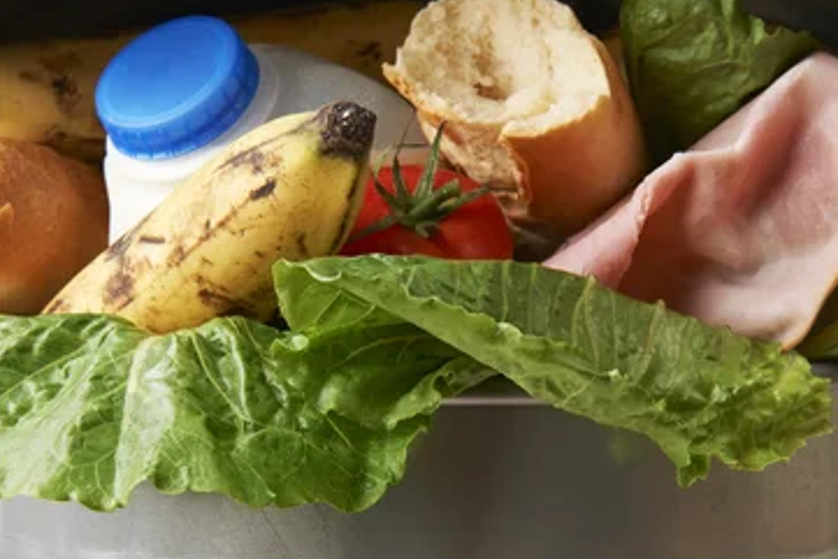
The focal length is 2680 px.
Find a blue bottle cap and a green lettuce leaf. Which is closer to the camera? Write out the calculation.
Blue bottle cap: at (177, 86), depth: about 68.2 cm
Green lettuce leaf: at (583, 353), depth: about 59.0 cm
Compare the depths: 59.0 < 68.2
Answer: green lettuce leaf
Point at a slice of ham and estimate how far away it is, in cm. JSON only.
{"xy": [746, 212], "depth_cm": 65.9}
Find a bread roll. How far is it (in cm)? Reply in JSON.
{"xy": [523, 105], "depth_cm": 66.3}
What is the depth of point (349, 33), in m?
0.762
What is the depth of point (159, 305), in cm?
63.9
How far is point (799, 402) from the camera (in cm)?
60.7
